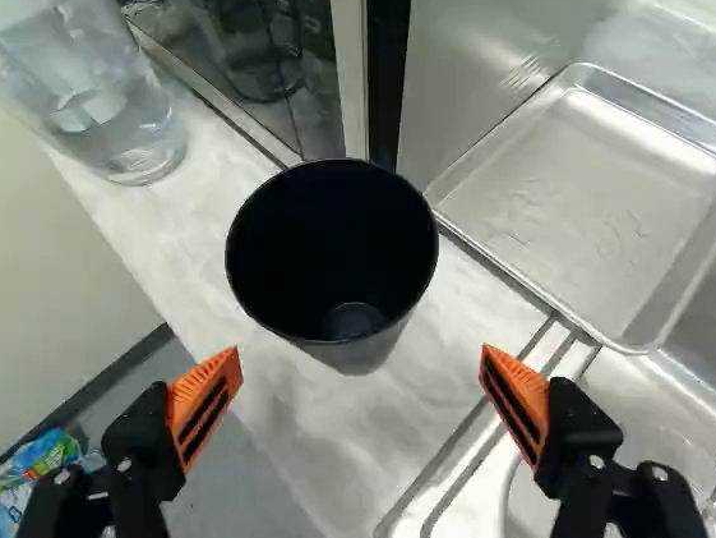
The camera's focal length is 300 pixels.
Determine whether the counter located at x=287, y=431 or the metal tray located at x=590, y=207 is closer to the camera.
The counter
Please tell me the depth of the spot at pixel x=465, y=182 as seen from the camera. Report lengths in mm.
334 mm
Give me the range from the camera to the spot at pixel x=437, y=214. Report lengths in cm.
29.6 cm
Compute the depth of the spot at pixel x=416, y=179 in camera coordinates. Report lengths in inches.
10.6 in
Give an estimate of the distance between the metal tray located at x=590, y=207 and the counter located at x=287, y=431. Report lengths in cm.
36.3 cm
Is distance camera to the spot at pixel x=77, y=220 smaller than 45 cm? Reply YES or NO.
NO
